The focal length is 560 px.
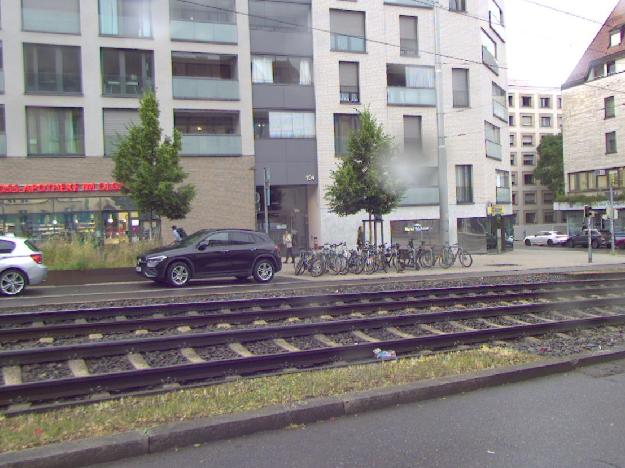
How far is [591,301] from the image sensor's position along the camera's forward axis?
38.1 feet

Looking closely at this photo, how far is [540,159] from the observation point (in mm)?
77725

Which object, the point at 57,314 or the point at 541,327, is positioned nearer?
the point at 541,327

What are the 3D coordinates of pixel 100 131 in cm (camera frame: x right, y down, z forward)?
(-1042, -485, 2710)

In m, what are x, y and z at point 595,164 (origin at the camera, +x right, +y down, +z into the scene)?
(26.60, -6.31, 52.50)

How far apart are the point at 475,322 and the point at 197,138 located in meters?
22.3

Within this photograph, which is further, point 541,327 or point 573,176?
point 573,176

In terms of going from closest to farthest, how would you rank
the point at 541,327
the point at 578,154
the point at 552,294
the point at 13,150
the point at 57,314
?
the point at 541,327, the point at 57,314, the point at 552,294, the point at 13,150, the point at 578,154

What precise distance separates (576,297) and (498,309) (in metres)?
2.35

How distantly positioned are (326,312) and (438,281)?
19.1 feet

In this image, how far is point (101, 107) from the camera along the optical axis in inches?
1069

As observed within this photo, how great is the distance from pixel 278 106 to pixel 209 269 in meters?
16.1

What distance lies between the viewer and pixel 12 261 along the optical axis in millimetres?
13392

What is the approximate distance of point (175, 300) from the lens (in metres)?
10.3

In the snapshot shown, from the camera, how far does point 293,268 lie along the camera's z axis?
66.1ft

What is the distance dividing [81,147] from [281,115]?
10446 millimetres

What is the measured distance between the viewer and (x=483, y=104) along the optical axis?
35.8 m

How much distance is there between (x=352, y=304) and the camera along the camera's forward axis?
10427mm

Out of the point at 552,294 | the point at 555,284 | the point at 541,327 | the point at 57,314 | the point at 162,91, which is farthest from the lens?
the point at 162,91

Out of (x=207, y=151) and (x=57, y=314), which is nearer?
(x=57, y=314)

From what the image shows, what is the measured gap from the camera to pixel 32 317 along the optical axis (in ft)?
29.5

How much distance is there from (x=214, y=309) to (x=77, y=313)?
2.38m

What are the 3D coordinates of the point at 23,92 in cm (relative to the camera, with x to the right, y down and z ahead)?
(-1354, -637, 2574)
